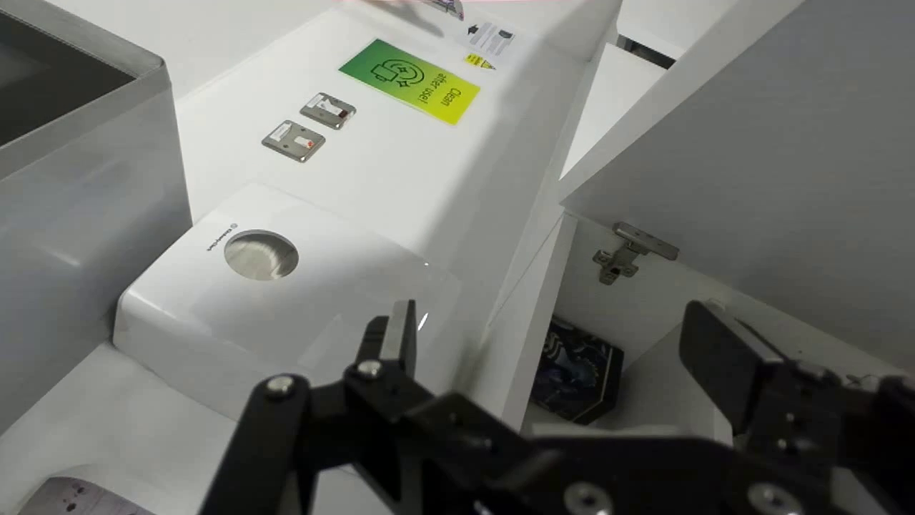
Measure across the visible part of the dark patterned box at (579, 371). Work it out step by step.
Real size ≈ 12.4 cm
Edge pixels: (566, 419), (591, 334)
Size in pixels = √((591 − 566)² + (419 − 334)²) = 89 px
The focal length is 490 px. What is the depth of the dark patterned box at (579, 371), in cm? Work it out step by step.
Distance from the camera = focal length × real size ÷ size in pixels = 490 × 12.4 ÷ 89 = 68.3 cm
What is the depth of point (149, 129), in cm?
47.0
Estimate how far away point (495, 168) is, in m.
1.028
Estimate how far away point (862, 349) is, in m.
0.543
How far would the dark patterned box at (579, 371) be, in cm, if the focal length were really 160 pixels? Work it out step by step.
Distance from the camera = focal length × real size ÷ size in pixels = 160 × 12.4 ÷ 89 = 22.3 cm
